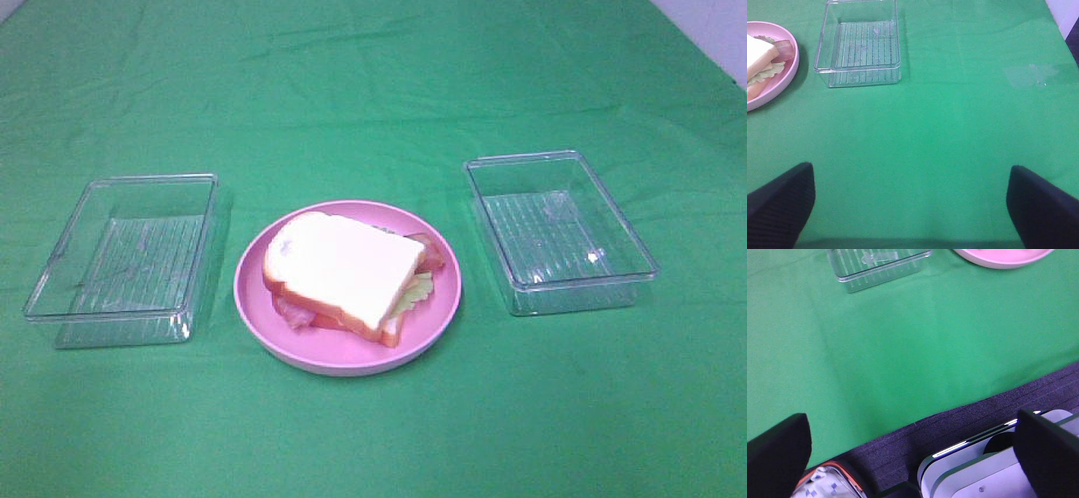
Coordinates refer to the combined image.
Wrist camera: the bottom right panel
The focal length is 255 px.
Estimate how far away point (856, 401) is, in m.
0.345
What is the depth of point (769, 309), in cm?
36.4
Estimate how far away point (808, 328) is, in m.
0.362
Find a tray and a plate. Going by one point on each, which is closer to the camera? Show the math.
Tray: at (876, 267), depth ≈ 33.9 cm
Plate: at (1000, 256), depth ≈ 39.3 cm
Comparison: 33.9 < 39.3
Closer to the camera: tray
